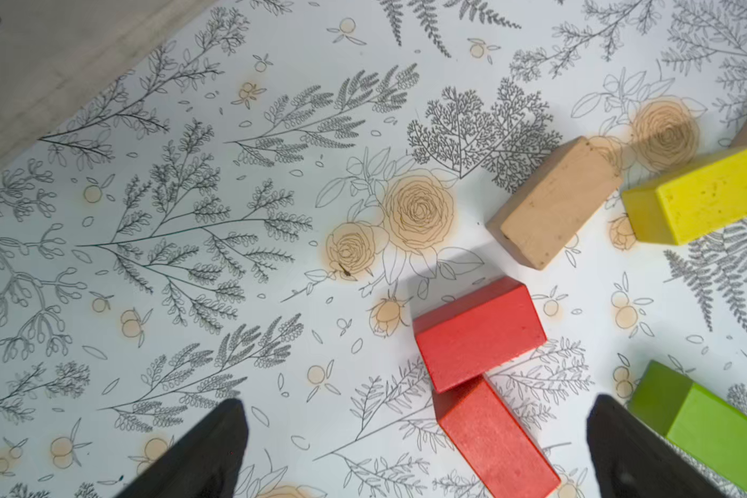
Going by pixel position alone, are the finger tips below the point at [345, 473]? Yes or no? No.
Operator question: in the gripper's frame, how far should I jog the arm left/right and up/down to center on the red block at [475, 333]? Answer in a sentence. You'd move 3.0cm to the right and 3.8cm down.
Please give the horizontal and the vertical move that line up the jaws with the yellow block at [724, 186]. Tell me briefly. Just 15.4cm to the right and 1.8cm up.
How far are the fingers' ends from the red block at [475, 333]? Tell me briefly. Something like 8.1cm.
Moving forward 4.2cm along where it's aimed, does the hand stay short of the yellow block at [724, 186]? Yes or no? Yes.
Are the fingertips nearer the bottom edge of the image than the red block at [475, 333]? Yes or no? Yes.
